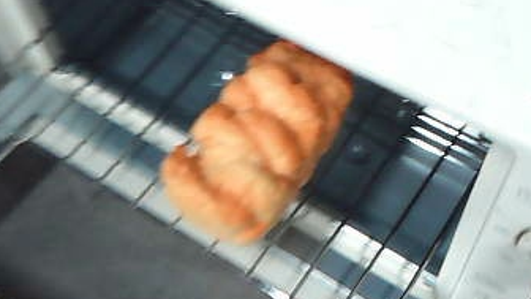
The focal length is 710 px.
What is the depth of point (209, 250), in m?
0.415
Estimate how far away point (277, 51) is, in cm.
32.9
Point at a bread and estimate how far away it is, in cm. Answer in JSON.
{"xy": [261, 141], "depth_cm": 30.7}
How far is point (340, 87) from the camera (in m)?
0.329
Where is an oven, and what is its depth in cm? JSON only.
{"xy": [525, 184], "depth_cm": 22.9}
